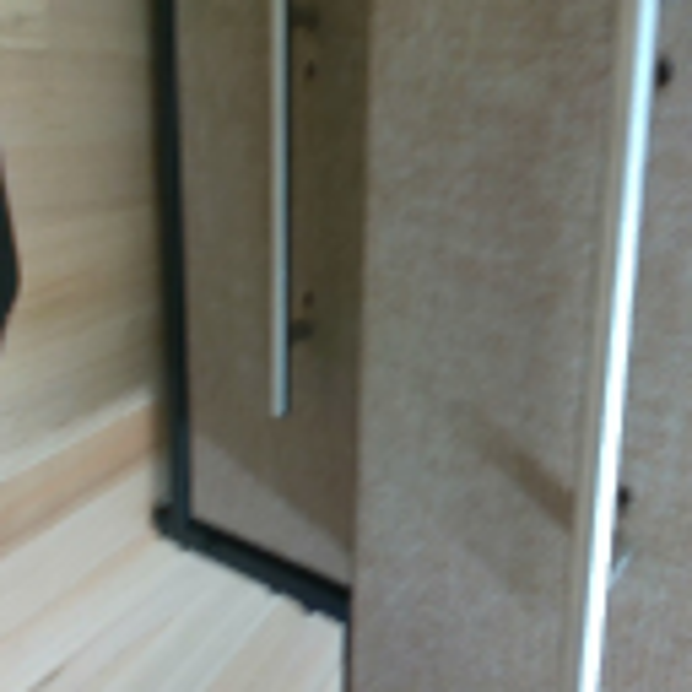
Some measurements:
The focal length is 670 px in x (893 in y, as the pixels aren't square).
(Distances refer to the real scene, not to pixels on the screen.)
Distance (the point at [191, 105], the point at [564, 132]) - 29.9 centimeters.
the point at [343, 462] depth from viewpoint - 43.0 centimeters.
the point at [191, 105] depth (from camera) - 45.7 centimeters.
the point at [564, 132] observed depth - 22.8 centimeters.
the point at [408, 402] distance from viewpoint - 26.9 centimeters.
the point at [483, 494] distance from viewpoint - 25.7 centimeters.
